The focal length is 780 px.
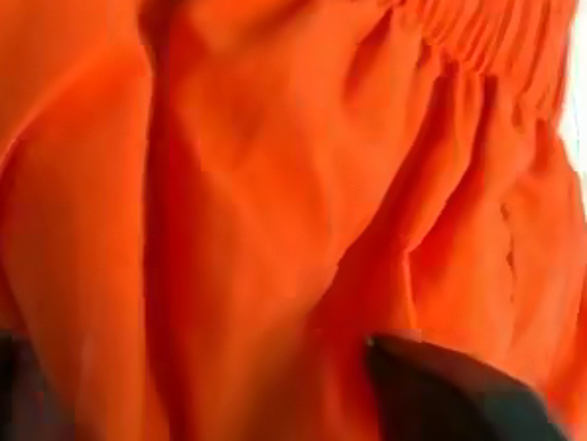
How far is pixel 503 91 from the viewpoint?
14.2 centimetres

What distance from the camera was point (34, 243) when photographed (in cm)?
7.6

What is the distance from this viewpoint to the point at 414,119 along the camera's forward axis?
122 millimetres

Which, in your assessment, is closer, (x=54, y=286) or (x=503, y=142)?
(x=54, y=286)

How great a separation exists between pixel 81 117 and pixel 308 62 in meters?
0.032

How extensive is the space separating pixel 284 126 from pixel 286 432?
36 millimetres

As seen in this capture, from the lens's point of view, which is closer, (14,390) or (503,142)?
(14,390)

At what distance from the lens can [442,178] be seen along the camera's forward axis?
0.405ft

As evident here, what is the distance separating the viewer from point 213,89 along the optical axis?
90 millimetres

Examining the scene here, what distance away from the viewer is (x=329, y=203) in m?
0.099

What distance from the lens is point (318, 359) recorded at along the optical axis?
97 millimetres

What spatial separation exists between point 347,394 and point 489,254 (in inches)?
1.75

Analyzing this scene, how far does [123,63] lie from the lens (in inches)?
3.26

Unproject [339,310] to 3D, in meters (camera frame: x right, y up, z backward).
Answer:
(0.006, -0.012, -0.104)

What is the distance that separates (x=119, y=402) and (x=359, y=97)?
53mm

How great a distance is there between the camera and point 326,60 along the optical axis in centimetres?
10.3

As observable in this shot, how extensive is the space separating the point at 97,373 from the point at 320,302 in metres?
0.033

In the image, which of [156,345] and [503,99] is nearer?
[156,345]

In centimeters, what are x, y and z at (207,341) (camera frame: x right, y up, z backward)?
(-1.0, -1.3, -8.6)

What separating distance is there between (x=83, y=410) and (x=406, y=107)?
66mm

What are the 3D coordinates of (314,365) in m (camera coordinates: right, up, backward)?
(0.002, -0.018, -0.096)
